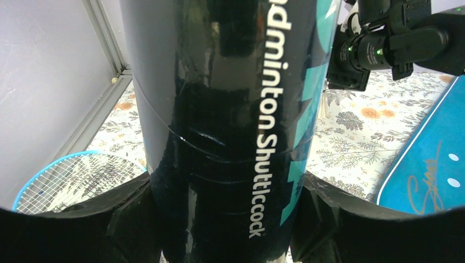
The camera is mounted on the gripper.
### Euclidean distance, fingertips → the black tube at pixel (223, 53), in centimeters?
Approximately 10.2 centimeters

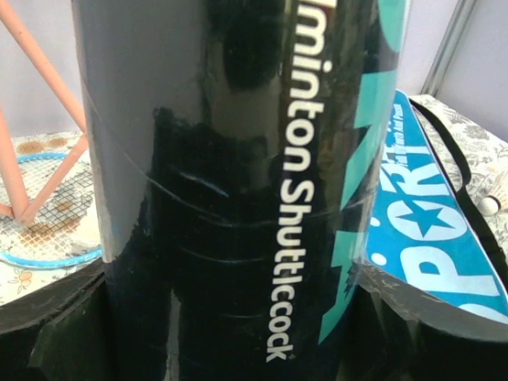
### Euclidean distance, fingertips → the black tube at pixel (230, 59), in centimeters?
Approximately 10.1 centimeters

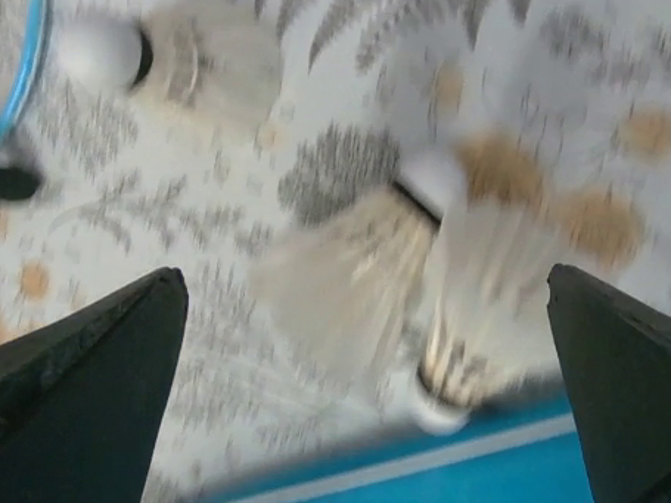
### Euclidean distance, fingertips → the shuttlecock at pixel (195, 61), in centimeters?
Approximately 12.6 centimeters

